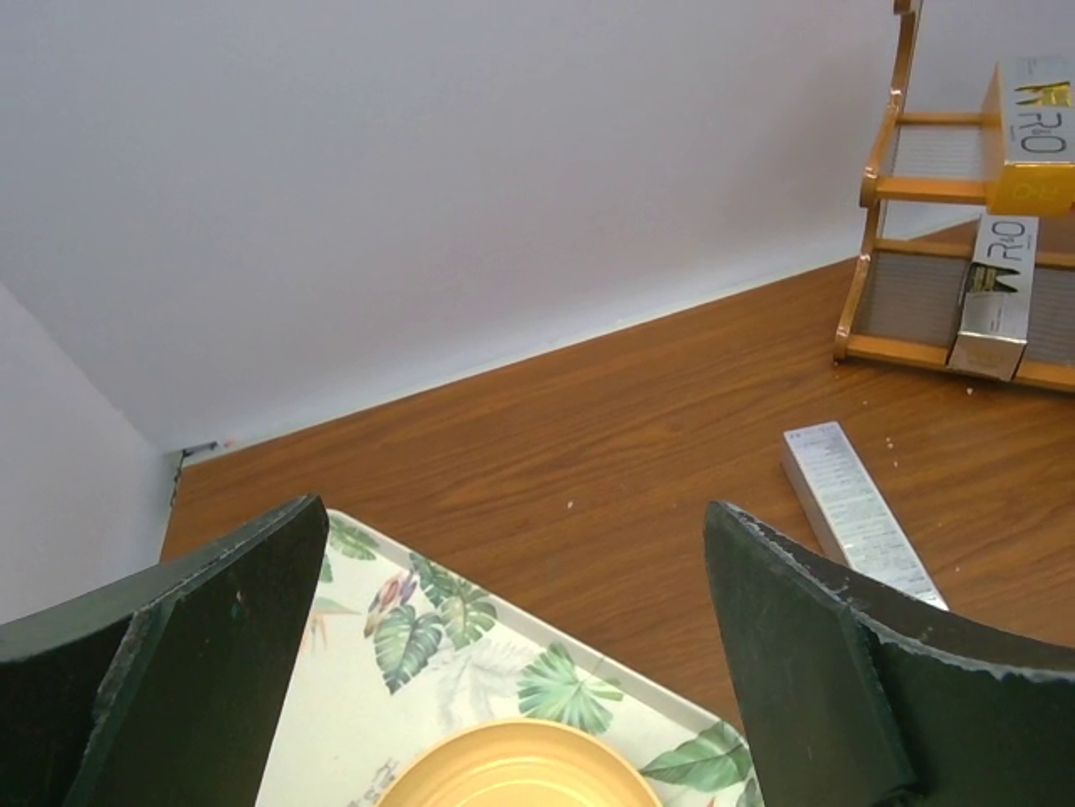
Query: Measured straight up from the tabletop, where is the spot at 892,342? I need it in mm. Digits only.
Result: 26
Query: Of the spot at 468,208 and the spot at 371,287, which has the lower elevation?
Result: spot at 371,287
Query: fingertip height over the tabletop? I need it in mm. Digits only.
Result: 330
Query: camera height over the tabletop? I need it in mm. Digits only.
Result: 448
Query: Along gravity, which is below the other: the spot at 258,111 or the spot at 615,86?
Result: spot at 615,86
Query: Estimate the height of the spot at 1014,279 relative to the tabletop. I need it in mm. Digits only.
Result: 64
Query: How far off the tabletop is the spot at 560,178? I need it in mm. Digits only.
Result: 167
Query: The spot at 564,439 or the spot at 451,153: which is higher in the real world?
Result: spot at 451,153
